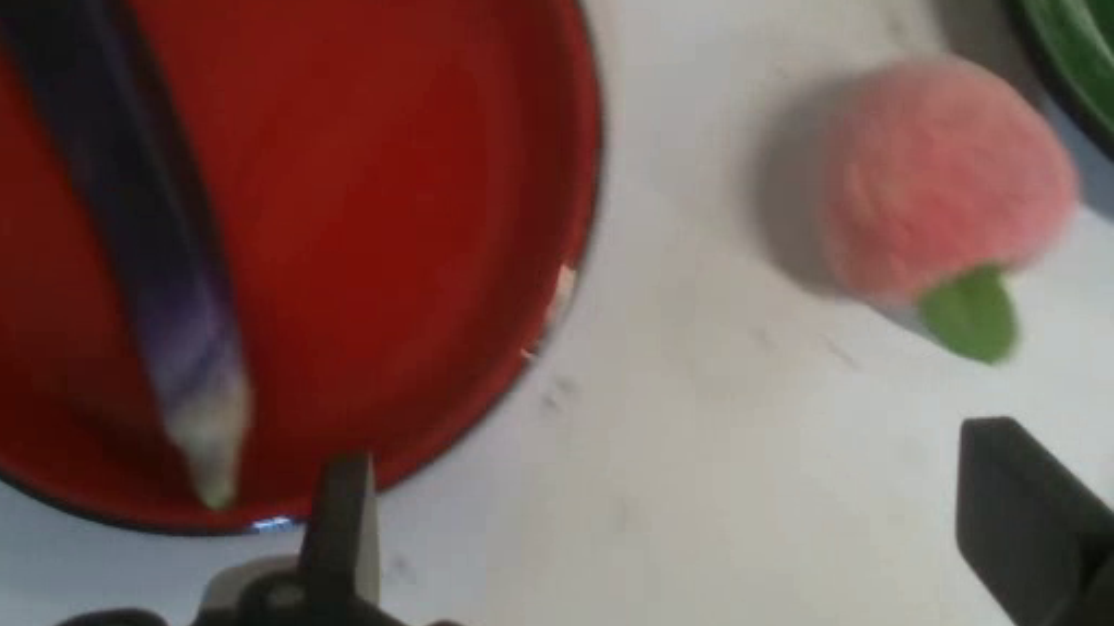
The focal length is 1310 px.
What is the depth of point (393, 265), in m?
0.43
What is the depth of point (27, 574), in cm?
42.7
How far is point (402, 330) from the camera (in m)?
0.42
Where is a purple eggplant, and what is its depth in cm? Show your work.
Position in the image: (123, 177)
Edges: (89, 221), (199, 174)
Size in pixels = √((199 - 89)² + (221 - 174)²) = 120 px
Actual size ≈ 3.7 cm
Depth = focal length × actual size / size in pixels = 1310 × 3.7 / 120 = 40.4 cm
